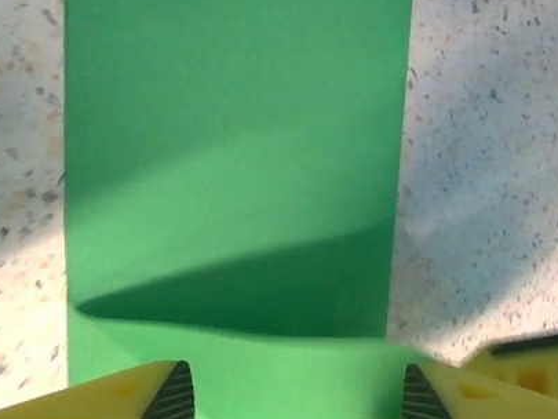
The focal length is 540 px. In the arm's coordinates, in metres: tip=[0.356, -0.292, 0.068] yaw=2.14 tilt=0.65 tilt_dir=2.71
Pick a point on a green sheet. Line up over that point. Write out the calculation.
Green sheet: pixel (239, 29)
Going straight down, the gripper lands at: (181, 297)
Gap right in the picture ≈ 0.017 m
Gap up in the picture ≈ 0.069 m
Picture right, in the arm's axes = (cos(yaw), sin(yaw)) = (cos(2.14), sin(2.14)) = (-0.539, 0.842)
Picture up, in the arm's axes = (-sin(yaw), cos(yaw)) = (-0.842, -0.539)
Move = gap right × picture right + gap up × picture up = 0.017 × (-0.539, 0.842) + 0.069 × (-0.842, -0.539) = (-0.067, -0.023) m
Target = tip + move = (0.356, -0.292) + (-0.067, -0.023) = (0.289, -0.315) m
Length of the move = √((-0.067)² + (-0.023)²) = 0.071 m
Lined up before the move (within 0.02 m)? 0.071 ≥ 0.02, so no
